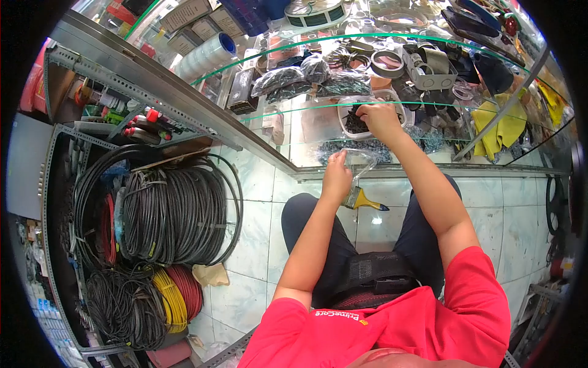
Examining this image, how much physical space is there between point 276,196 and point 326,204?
22.57 inches

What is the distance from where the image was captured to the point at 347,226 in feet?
2.56

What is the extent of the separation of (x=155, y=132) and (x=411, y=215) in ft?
4.39

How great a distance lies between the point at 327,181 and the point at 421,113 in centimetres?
46.6

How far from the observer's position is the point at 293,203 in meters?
0.47

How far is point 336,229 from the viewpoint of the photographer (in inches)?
17.69

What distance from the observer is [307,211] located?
0.47 meters

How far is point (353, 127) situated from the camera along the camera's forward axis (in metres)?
0.47

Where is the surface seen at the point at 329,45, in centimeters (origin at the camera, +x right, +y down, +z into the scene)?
(7.0, -31.2, 32.1)

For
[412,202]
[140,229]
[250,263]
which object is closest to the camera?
[412,202]

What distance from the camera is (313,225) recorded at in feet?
1.23

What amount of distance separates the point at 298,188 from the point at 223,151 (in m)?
0.58

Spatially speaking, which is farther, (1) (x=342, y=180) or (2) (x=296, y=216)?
(2) (x=296, y=216)

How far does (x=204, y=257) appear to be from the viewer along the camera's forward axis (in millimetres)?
967

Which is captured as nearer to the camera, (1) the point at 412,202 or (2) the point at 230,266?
(1) the point at 412,202

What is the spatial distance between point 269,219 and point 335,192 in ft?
2.00

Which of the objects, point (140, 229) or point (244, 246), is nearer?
point (140, 229)

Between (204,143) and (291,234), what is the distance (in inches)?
39.51

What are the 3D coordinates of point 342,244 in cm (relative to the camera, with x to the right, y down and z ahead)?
(11.2, 13.8, 44.7)

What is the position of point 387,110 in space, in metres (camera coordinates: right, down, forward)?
(0.198, -0.172, 0.353)

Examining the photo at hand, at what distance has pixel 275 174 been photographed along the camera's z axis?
3.138ft

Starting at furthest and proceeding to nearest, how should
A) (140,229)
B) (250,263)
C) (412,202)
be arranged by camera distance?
(250,263)
(140,229)
(412,202)

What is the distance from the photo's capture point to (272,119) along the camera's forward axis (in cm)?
52.5
